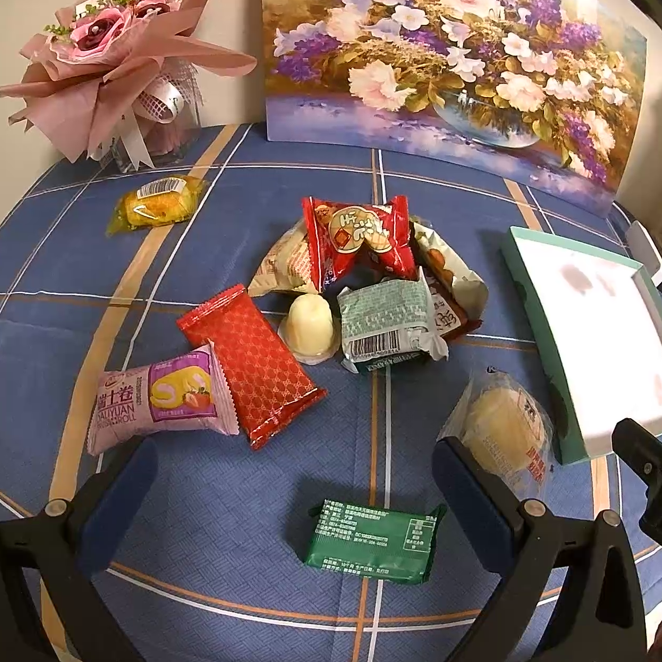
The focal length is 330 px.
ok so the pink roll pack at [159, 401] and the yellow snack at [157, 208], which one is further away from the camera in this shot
The yellow snack lies farther out.

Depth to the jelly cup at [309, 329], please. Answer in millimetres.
I'd estimate 226 millimetres.

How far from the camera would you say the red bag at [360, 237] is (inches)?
I'd say 8.3 inches.

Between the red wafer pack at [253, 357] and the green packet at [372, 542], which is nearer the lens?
The closer one is the green packet.

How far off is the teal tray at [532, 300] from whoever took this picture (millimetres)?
About 240 millimetres.

